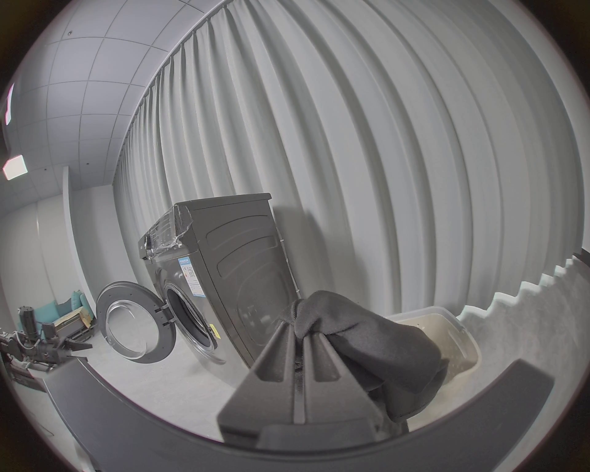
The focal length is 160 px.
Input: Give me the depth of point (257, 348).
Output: 0.432 m
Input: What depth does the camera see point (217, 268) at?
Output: 0.388 m
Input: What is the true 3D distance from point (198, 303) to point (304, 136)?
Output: 0.757 m
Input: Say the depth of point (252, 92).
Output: 0.676 m
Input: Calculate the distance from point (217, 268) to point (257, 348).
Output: 0.284 m
